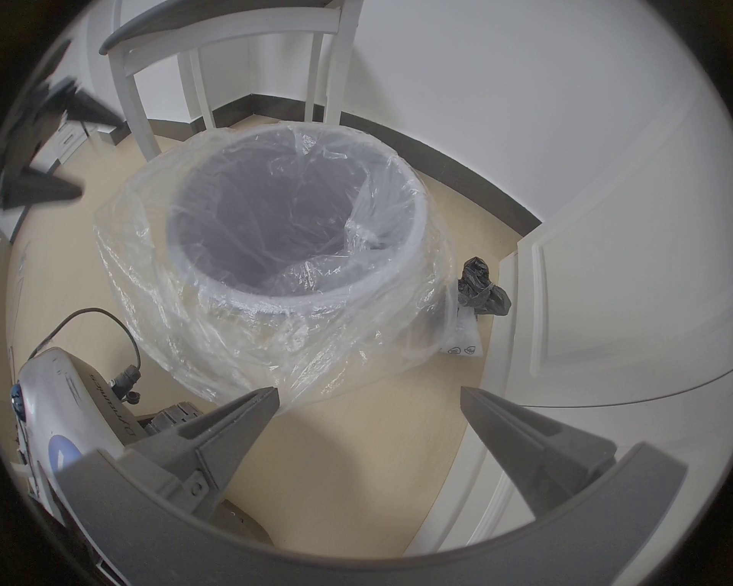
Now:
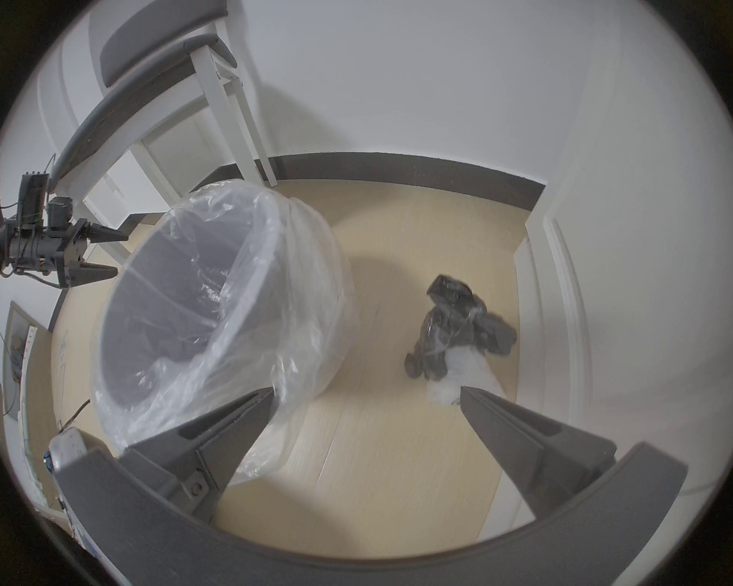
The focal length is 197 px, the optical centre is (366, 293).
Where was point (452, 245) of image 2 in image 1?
[459, 240]
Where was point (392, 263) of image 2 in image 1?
hidden
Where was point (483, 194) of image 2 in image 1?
[489, 208]
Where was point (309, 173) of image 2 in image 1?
hidden
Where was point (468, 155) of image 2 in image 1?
[491, 175]
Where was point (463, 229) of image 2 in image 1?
[469, 230]
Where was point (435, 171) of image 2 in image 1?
[459, 176]
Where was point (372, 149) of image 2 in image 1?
[416, 137]
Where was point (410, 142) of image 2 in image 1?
[450, 145]
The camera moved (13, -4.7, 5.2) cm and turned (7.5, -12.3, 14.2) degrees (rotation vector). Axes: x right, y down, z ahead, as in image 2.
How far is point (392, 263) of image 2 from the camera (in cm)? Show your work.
Same point in image 1: hidden, so can't triangulate
Estimated depth ≈ 38.8 cm
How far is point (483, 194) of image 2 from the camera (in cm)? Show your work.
Same point in image 1: (489, 208)
Lens distortion: too large to triangulate
Estimated depth ≈ 45.9 cm
